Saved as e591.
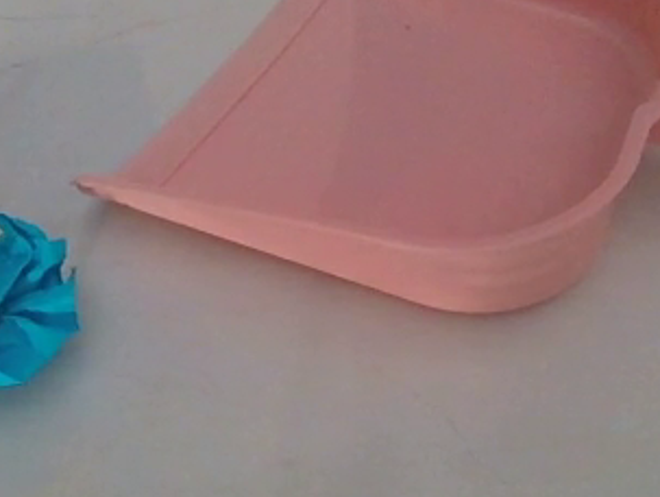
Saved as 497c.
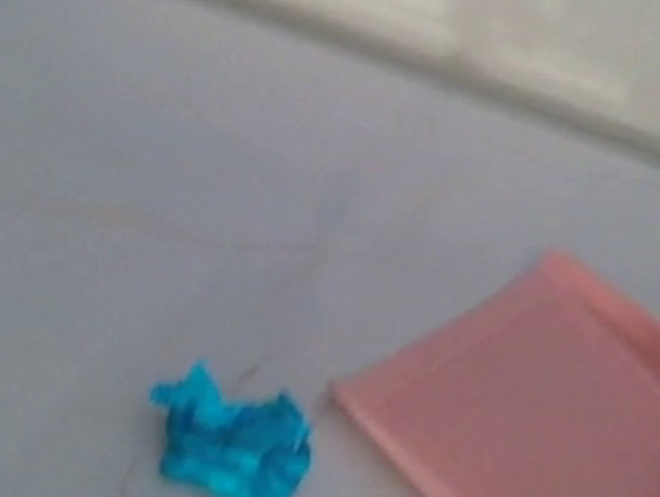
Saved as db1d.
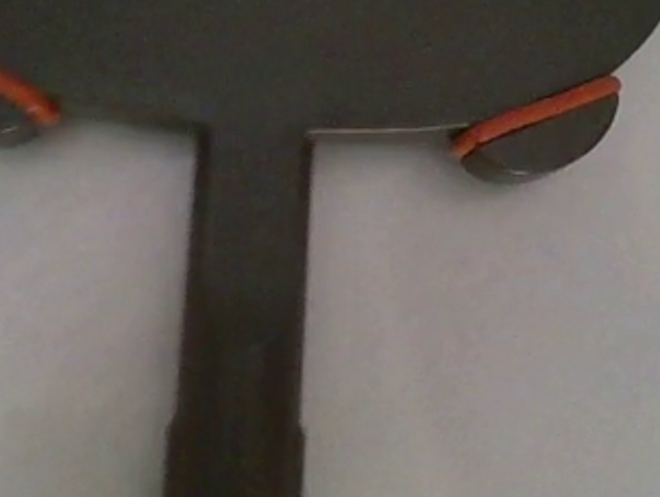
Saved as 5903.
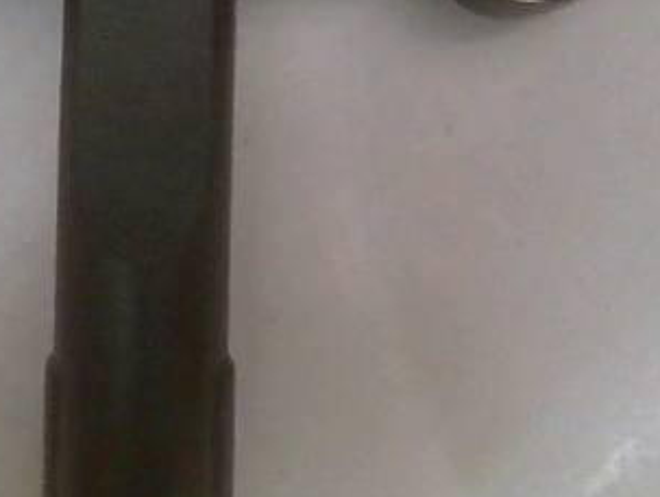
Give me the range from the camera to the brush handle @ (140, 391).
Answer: 0.096 m
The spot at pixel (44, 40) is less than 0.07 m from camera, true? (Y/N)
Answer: N
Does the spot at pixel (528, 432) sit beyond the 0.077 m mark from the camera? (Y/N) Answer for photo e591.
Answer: Y
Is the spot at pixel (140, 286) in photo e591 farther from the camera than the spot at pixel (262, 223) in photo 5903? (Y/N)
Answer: Y
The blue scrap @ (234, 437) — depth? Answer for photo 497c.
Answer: 0.288 m
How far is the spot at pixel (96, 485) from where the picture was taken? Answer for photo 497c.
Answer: 0.281 m
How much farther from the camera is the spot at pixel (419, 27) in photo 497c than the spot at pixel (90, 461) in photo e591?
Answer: 0.330 m
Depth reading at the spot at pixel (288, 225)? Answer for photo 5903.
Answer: 0.118 m
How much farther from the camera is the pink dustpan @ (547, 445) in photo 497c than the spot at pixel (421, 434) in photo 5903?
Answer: 0.211 m
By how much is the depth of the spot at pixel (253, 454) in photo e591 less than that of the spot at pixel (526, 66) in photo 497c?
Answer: 0.329 m
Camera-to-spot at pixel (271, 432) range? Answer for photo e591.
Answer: 0.177 m
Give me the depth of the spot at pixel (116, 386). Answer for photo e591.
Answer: 0.186 m
